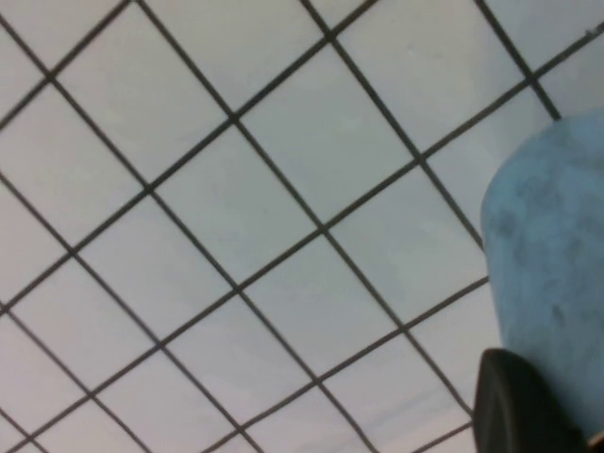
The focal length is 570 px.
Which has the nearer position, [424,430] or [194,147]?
[194,147]

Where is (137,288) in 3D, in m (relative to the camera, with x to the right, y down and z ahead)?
(-0.063, 0.019, 0.221)

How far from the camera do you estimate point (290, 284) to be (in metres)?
0.215

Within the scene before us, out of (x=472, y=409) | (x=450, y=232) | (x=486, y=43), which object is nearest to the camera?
(x=486, y=43)

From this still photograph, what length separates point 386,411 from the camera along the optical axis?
0.231 metres

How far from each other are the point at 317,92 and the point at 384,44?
0.085 feet

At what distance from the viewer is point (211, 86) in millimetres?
192

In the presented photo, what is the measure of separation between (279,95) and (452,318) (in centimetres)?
10.2

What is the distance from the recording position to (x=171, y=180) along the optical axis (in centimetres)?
20.5

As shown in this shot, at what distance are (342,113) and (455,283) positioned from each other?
0.242 feet

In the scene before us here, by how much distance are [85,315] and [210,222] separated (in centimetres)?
6.7

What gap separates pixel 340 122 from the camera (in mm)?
192

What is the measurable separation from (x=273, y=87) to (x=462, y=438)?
0.511 ft

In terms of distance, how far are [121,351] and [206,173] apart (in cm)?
8.5

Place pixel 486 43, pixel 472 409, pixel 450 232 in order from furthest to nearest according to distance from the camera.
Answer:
pixel 472 409
pixel 450 232
pixel 486 43

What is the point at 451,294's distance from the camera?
0.210 meters

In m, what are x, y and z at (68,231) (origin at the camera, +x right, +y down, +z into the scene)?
(-0.087, -0.003, 0.215)

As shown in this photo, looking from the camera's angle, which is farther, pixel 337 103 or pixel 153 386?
pixel 153 386

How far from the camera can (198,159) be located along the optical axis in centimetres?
20.1

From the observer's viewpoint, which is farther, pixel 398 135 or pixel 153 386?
pixel 153 386

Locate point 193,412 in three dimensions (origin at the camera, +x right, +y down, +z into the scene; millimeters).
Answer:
(-44, 73, 240)

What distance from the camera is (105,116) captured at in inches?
7.82

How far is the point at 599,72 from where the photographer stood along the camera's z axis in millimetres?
180
